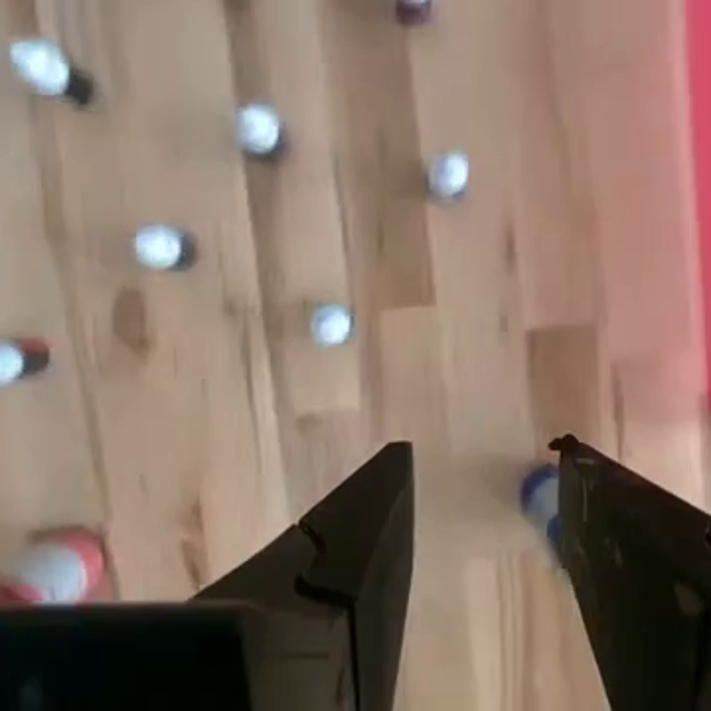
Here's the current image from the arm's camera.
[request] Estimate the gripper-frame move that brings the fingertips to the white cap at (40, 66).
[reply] Left: 7.0 inches / up: 3.0 inches / forward: 7.9 inches.
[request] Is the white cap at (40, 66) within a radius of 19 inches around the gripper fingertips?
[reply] Yes.
